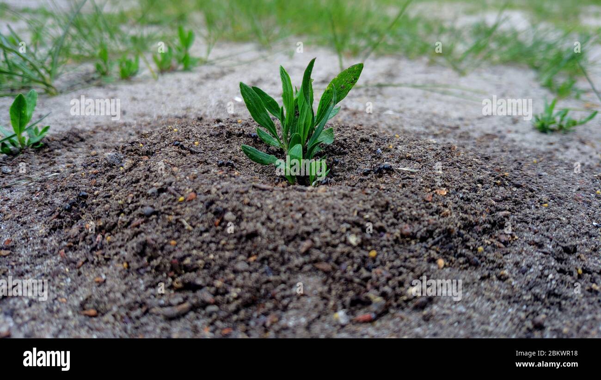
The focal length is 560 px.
how far is the narrow green leaf located at [287, 101] from the young plant sprout located at [297, 123] in real life
16mm
Is it more than 100mm from the camera to pixel [234, 257]?
[A] Yes [B] No
A
How far from pixel [234, 257] is pixel [244, 270]?
10mm
What distance separates the narrow green leaf located at [287, 101] from the camera?
[A] 606mm [B] 343mm [C] 1071mm [D] 1893mm
B
